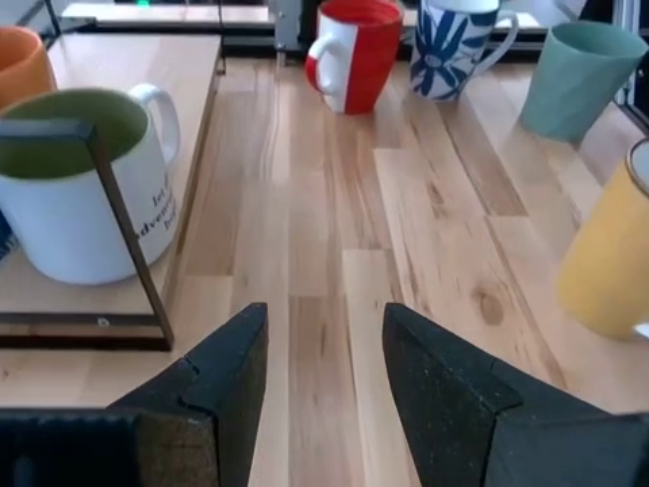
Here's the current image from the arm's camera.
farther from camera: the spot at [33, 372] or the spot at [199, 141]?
the spot at [199, 141]
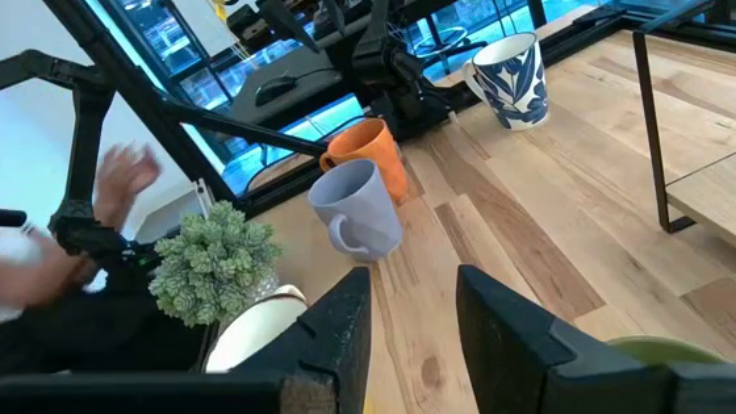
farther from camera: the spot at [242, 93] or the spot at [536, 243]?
the spot at [242, 93]
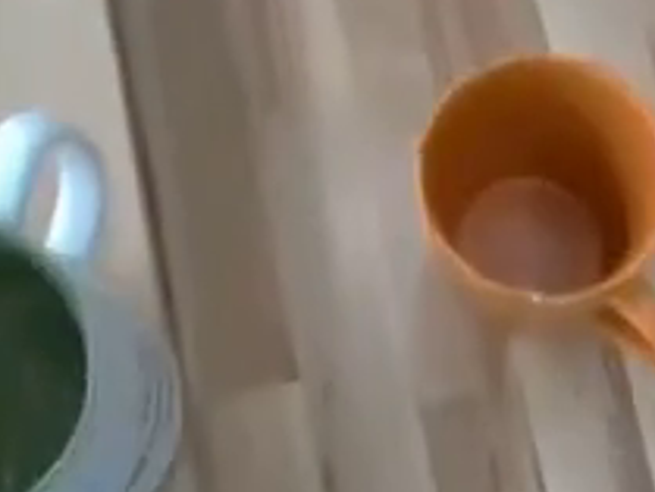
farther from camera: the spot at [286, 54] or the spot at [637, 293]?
the spot at [286, 54]
